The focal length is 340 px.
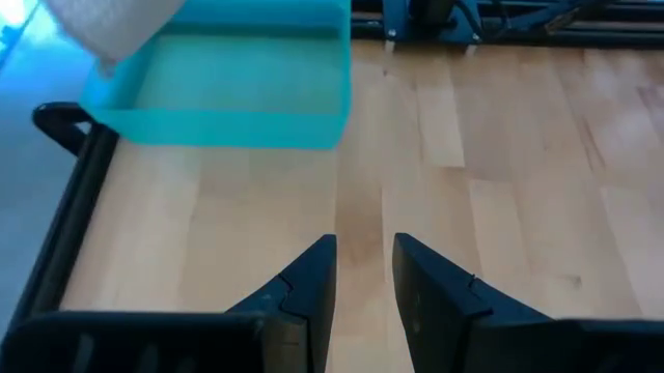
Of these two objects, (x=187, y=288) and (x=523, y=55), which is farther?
(x=523, y=55)

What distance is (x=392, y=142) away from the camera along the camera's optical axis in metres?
0.370

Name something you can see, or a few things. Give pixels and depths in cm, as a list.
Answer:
- basket (239, 88): 39.1 cm

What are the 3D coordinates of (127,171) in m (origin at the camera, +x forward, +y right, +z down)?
(0.344, -0.214, -0.019)

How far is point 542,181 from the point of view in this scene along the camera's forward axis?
353 millimetres

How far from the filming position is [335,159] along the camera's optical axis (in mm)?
359

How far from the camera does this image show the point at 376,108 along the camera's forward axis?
0.389m

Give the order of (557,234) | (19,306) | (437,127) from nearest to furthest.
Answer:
(19,306) → (557,234) → (437,127)

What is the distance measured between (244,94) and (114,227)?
19.3cm

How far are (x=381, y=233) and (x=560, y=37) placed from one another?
356 mm

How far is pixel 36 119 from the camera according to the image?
1.102 ft

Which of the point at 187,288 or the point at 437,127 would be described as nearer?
the point at 187,288

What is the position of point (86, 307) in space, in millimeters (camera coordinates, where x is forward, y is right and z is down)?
(287, -215, 101)

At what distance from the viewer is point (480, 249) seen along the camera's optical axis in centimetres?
31.9

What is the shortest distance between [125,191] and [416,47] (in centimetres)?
37.9

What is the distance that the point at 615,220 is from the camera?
13.18 inches

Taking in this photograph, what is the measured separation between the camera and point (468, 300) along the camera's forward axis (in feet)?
0.206

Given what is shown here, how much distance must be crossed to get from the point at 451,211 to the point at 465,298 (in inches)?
11.34
